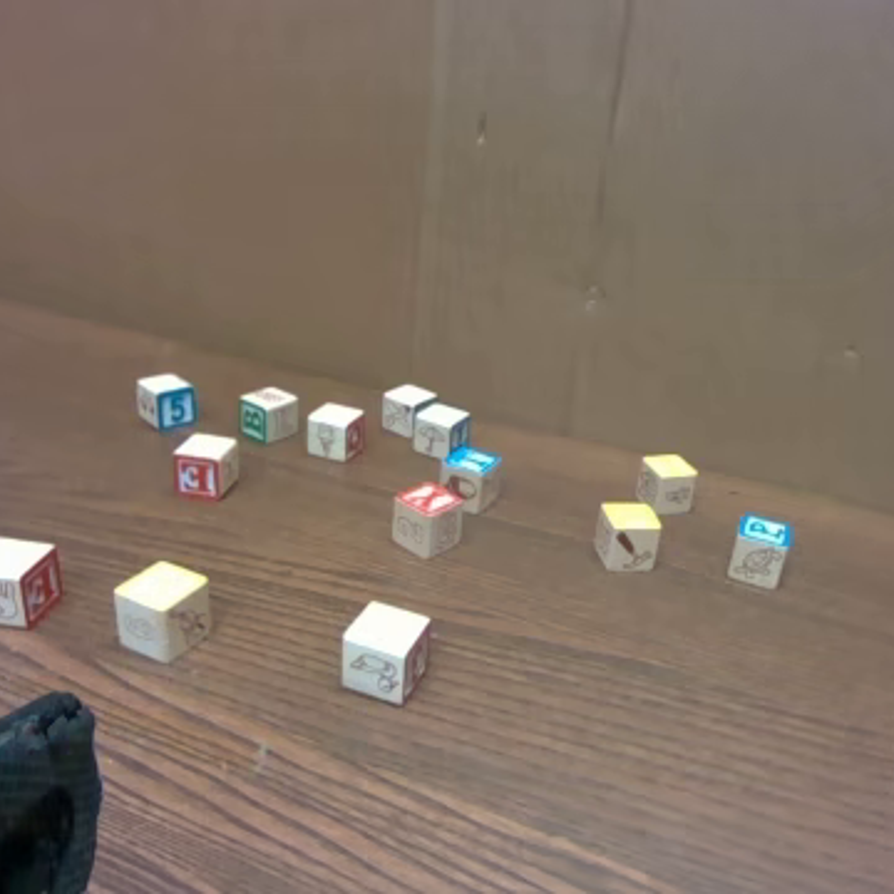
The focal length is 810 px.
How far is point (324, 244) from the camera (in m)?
0.684
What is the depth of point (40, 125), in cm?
78.0
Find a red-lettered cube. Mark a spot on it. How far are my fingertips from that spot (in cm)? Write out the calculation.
Where the fingertips would meet: pixel (517, 740), depth ≈ 9.5 cm
Red-lettered cube: pixel (209, 450), depth ≈ 49.9 cm
Forward = object depth - fingertip depth = 49.9 - 9.5 = 40.4 cm
Right of the fingertips ≈ -19.2 cm
Down from the fingertips ≈ -3.1 cm
Straight-line distance = √(forward² + right² + down²) = √(40.4² + (-19.2)² + (-3.1)²) = 44.8 cm
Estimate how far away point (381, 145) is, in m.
0.633
